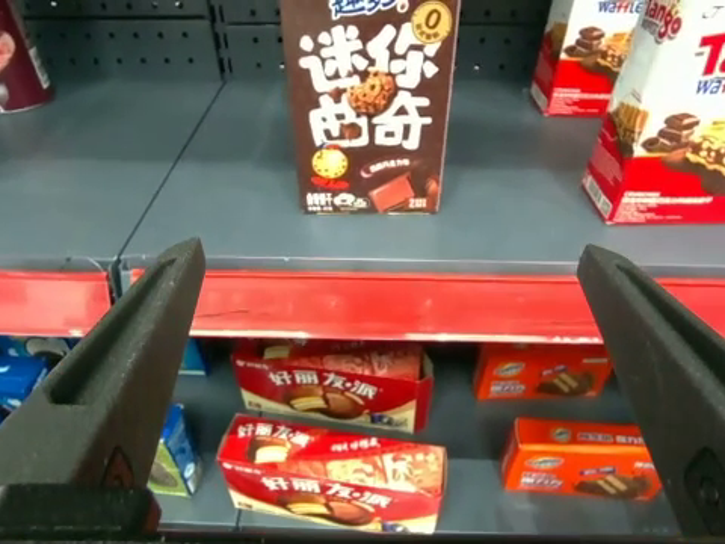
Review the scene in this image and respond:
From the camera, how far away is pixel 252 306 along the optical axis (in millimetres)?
268

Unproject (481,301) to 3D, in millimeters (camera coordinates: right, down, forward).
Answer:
(62, 15, 259)

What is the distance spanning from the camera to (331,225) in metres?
0.289

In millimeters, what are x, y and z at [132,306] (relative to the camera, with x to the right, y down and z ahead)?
(-44, 6, 94)

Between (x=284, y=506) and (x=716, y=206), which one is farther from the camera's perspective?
(x=284, y=506)

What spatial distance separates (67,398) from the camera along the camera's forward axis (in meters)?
0.077

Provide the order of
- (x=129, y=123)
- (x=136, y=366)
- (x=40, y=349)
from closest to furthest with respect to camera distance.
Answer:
(x=136, y=366) < (x=129, y=123) < (x=40, y=349)

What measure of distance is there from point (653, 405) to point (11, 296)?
1.020 feet

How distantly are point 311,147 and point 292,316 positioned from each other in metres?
0.092

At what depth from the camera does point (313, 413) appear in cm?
62.0

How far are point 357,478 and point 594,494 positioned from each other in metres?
0.274

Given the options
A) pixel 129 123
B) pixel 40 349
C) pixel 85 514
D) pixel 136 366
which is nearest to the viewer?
pixel 85 514

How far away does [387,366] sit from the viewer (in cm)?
56.3

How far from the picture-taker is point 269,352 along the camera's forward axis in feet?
1.946

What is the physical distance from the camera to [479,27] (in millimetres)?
429

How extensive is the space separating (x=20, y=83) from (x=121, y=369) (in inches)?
18.20

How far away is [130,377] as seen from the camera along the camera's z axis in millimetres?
80

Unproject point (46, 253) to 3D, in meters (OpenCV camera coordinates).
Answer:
(-0.180, -0.011, 0.276)

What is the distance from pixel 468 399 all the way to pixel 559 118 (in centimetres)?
38.5

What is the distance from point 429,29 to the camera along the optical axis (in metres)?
0.221

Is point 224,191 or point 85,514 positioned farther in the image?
point 224,191

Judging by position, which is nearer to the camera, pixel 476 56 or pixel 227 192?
pixel 227 192

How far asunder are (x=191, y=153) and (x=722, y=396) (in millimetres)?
363
